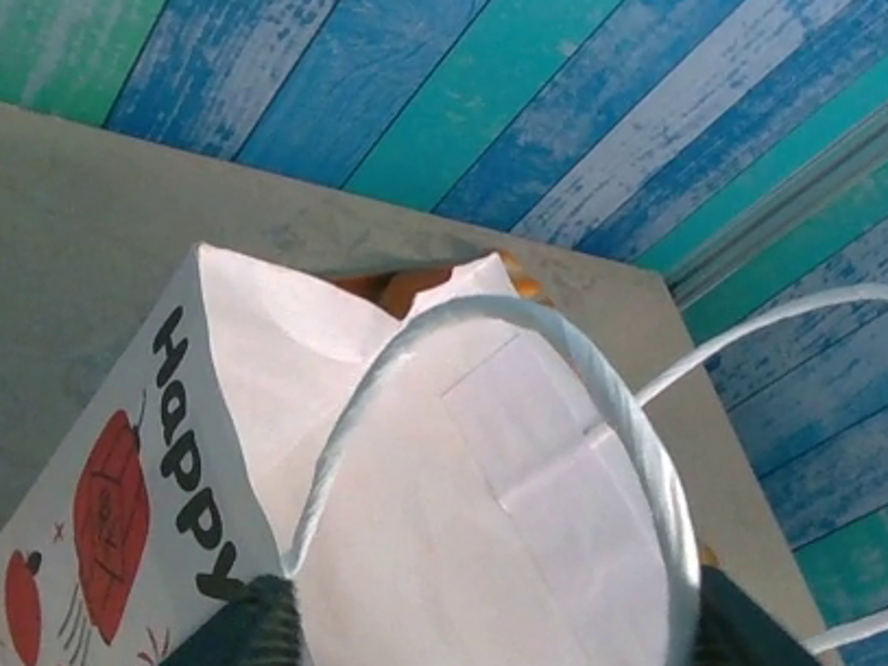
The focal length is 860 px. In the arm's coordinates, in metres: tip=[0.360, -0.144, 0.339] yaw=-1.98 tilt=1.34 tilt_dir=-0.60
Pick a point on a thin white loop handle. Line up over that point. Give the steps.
Thin white loop handle: at (633, 426)
Going straight down, the gripper lands: below the picture
Error right in the picture ≈ 0.003 m
Error up in the picture ≈ 0.015 m
Picture right, in the arm's axes = (cos(yaw), sin(yaw)) = (cos(-1.98), sin(-1.98)) = (-0.398, -0.917)
Picture up, in the arm's axes = (-sin(yaw), cos(yaw)) = (0.917, -0.398)
Move = error right × picture right + error up × picture up = 0.003 × (-0.398, -0.917) + 0.015 × (0.917, -0.398) = (0.013, -0.009) m
Target = tip + move = (0.360, -0.144) + (0.013, -0.009) = (0.373, -0.153) m
Length of the move = √(0.013² + (-0.009)²) = 0.016 m
Lined up to begin with (within 0.02 m)? 0.016 < 0.02, so yes
